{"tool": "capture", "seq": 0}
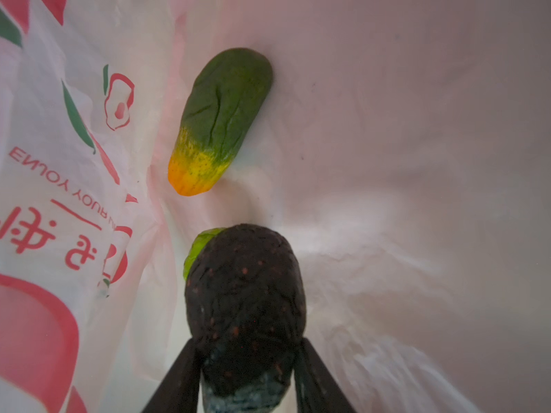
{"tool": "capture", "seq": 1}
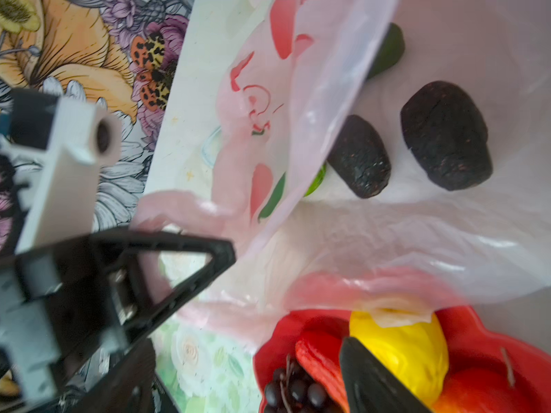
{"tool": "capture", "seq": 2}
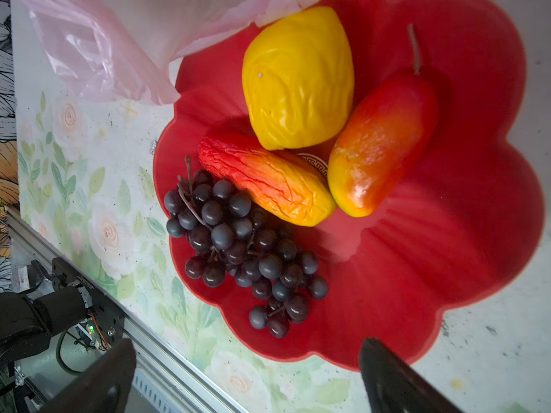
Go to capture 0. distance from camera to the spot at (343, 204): 15.1 cm
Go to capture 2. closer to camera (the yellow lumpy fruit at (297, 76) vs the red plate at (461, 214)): The yellow lumpy fruit
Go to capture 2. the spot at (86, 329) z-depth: 38.7 cm
